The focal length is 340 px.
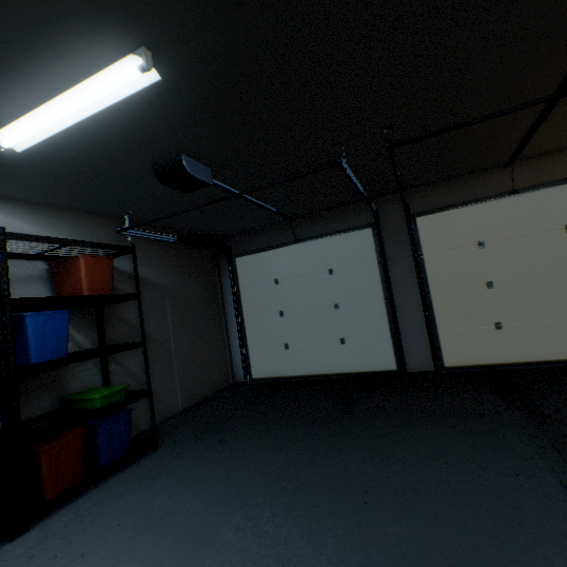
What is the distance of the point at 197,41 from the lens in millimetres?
1551

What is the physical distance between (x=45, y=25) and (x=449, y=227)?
14.6 ft

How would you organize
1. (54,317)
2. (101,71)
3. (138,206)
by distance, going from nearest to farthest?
(101,71), (54,317), (138,206)

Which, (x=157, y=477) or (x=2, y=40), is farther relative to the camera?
(x=157, y=477)

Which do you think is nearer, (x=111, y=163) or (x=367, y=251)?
(x=111, y=163)

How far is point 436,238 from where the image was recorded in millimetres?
4530

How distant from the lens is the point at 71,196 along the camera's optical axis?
10.1ft

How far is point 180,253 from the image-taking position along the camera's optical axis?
194 inches

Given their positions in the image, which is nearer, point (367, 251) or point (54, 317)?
point (54, 317)

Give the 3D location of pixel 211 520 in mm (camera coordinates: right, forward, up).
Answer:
(-426, 2016, -1384)

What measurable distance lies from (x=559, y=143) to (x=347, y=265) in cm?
276

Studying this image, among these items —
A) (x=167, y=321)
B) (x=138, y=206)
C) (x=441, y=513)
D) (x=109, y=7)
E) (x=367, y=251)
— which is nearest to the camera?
(x=109, y=7)

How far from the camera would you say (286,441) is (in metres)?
2.99

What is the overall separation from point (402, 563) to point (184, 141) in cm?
274

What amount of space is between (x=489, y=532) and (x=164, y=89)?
2772 mm

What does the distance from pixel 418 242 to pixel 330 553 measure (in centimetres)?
385

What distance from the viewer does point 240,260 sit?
5663 millimetres

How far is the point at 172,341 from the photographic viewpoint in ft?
14.7

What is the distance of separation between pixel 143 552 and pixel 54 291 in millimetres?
2372

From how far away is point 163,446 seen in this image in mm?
3290

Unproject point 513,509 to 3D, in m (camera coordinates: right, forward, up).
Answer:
(1.15, 1.75, -1.13)

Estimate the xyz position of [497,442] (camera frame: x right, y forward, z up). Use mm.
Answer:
(1505, 2444, -1109)

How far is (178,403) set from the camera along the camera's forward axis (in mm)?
4430
